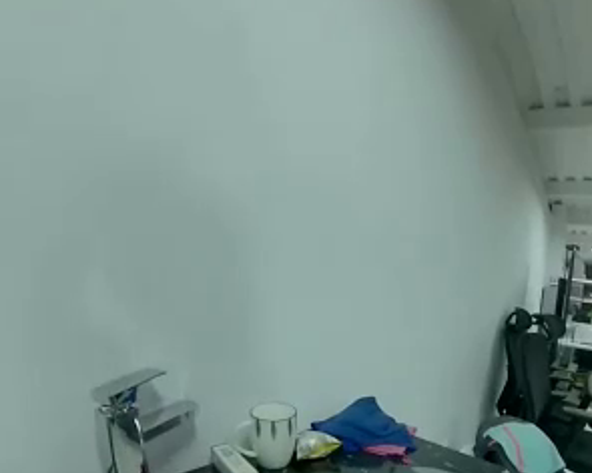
How far is the point at (414,359) from me, looking through this camera? Answer: roughly 34.7in
Depth reading at the point at (436,209)? Answer: roughly 39.7in
What depth would a depth sensor at the camera report for the point at (183,139)? Answer: roughly 19.0in
